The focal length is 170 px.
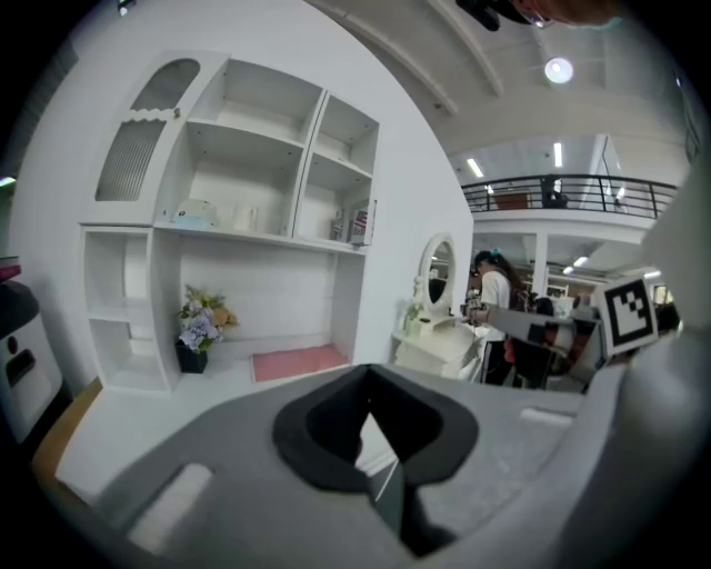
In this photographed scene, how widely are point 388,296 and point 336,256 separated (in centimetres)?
46.1

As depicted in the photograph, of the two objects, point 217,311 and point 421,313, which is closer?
point 217,311

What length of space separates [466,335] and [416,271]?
0.674 m

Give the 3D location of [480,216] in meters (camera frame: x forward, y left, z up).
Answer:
(2.890, -2.493, 1.376)

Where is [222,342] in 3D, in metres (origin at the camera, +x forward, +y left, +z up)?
(0.572, 0.579, -0.255)

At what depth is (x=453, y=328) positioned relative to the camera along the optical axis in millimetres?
1353

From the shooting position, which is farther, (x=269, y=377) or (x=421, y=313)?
(x=421, y=313)

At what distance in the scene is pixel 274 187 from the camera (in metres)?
0.620

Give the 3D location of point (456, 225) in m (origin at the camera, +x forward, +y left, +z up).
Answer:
(1.564, -1.008, 0.604)

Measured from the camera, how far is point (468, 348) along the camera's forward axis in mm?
974

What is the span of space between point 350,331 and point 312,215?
559mm

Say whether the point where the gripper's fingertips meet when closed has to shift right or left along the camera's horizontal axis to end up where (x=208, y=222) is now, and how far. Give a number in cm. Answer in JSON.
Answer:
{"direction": "left", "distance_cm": 47.6}

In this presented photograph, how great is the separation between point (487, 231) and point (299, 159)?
3745 millimetres

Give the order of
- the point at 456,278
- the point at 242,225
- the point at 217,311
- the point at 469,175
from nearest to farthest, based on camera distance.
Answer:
the point at 242,225, the point at 217,311, the point at 456,278, the point at 469,175

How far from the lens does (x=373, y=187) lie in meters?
0.623

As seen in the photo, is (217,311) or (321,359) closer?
(217,311)

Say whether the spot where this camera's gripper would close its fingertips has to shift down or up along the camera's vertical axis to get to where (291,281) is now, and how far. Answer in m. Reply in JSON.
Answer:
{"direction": "up", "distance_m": 0.058}

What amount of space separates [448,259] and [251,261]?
1639 millimetres

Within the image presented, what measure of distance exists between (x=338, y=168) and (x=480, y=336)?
1.519 metres

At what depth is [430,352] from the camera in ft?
2.945

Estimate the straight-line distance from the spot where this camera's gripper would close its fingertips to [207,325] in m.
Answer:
0.574

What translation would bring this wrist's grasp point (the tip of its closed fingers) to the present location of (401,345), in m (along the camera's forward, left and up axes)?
(0.993, -0.283, -0.380)

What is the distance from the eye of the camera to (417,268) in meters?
1.244

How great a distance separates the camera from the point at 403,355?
107.9 centimetres

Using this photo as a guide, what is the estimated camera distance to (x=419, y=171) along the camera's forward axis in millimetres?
1111

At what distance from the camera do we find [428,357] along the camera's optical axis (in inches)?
36.50

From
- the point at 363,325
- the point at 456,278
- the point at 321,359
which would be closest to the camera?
the point at 321,359
